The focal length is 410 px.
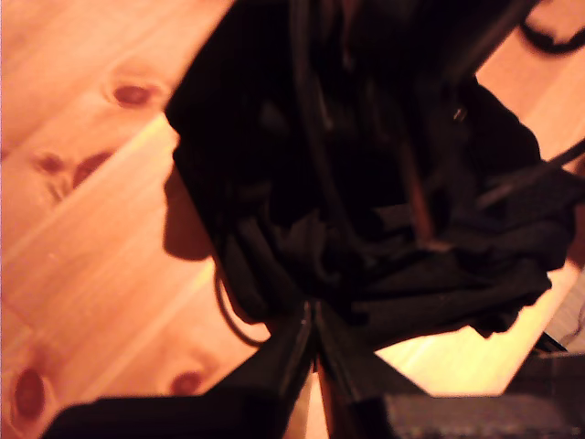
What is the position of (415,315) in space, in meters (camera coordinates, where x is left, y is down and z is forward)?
(-0.067, 0.052, 0.247)

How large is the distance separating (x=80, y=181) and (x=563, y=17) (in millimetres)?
378

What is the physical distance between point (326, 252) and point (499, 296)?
10.8 centimetres

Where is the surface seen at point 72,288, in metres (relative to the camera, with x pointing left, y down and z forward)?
(0.139, 0.037, 0.251)

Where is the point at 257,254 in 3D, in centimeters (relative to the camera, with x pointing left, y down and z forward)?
(2.7, 1.6, 24.7)

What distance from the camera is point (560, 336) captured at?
3.297ft

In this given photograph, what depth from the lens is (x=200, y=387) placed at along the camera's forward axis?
9.46 inches

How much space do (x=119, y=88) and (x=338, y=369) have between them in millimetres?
264

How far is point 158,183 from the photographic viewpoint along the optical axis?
267 millimetres

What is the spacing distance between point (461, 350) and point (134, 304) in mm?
202

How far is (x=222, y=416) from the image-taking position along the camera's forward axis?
0.180 ft

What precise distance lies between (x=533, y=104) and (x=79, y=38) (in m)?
0.330

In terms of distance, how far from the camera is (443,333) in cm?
25.8

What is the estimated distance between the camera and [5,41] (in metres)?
0.293

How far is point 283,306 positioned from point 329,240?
4.9cm

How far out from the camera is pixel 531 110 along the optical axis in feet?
0.996

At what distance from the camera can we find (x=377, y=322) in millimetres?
244

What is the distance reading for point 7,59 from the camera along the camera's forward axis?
0.289 m
